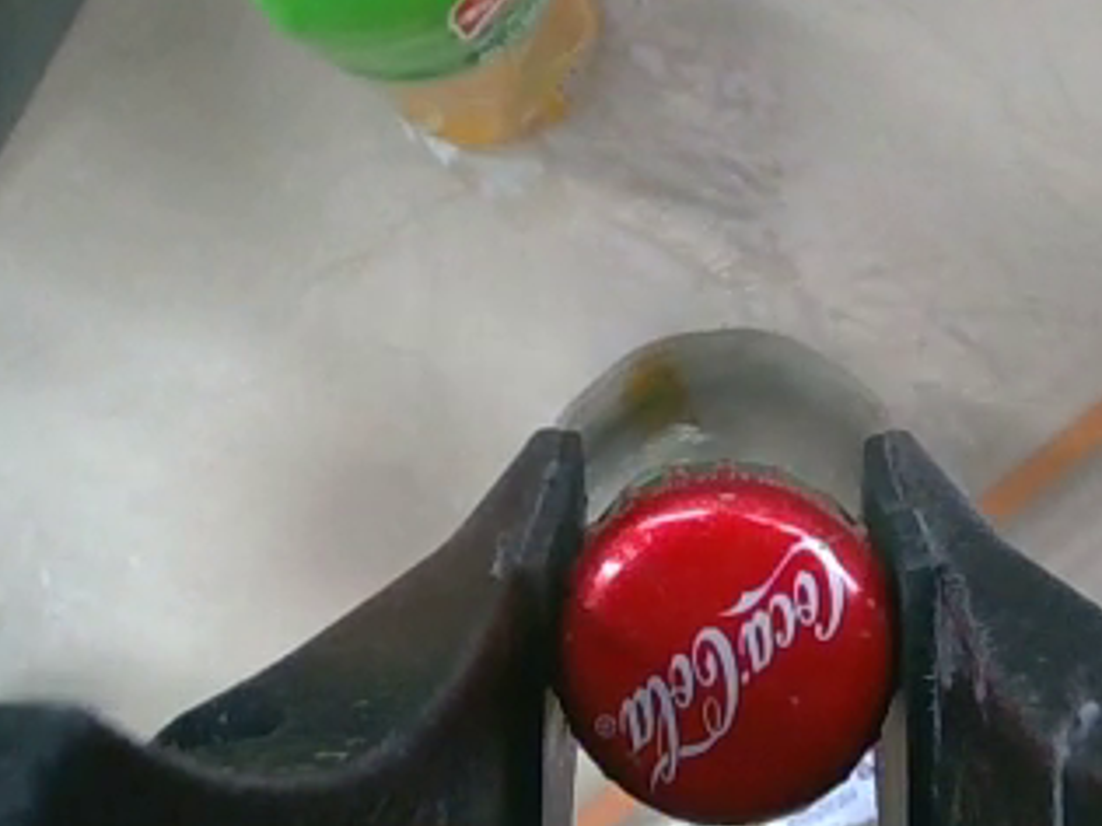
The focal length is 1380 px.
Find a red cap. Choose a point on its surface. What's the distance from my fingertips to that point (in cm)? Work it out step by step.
Where the fingertips would meet: pixel (729, 455), depth ≈ 15.0 cm
Red cap: pixel (729, 624), depth ≈ 9.5 cm
Forward = object depth - fingertip depth = 9.5 - 15.0 = -5.5 cm
Right of the fingertips ≈ 0.0 cm
Down from the fingertips ≈ 0.6 cm
Distance = √(forward² + right² + down²) = √((-5.5)² + 0.0² + 0.6²) = 5.5 cm
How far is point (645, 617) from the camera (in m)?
0.093
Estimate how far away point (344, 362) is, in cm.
40.1
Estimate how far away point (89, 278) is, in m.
0.397
